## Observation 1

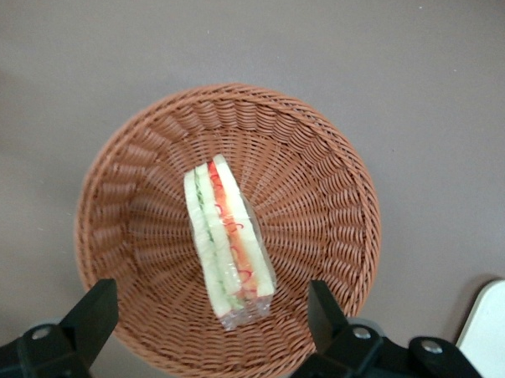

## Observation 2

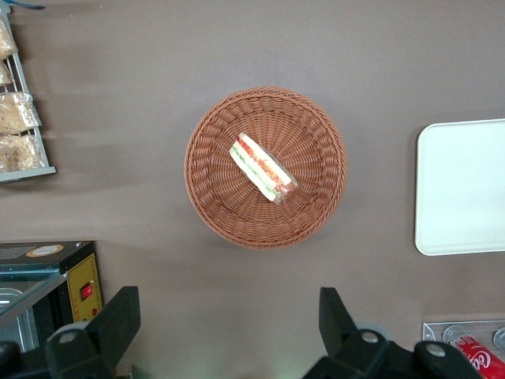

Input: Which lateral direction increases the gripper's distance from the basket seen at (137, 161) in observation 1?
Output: right
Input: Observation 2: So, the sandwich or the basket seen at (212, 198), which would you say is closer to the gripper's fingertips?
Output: the sandwich
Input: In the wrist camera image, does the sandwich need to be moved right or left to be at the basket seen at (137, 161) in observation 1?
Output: left
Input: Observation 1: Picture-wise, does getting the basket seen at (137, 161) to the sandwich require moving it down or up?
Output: down
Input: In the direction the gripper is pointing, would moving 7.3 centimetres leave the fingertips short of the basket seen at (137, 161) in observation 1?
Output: yes
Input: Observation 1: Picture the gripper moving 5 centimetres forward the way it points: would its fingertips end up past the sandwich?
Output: no
